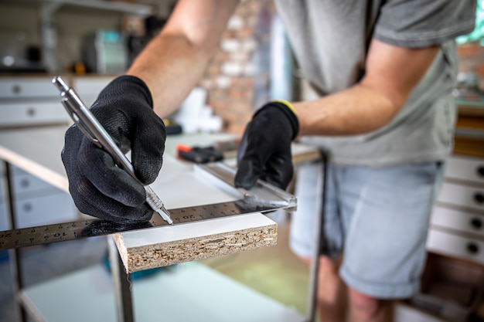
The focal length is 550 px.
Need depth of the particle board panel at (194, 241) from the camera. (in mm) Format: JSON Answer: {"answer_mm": 466}
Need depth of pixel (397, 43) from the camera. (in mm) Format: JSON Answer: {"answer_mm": 669}
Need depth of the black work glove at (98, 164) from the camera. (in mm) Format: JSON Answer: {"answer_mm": 443}
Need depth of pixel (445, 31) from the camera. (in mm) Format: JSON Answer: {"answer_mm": 664}
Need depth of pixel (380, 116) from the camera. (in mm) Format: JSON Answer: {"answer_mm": 671}
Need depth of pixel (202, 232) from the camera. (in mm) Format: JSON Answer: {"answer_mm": 475}
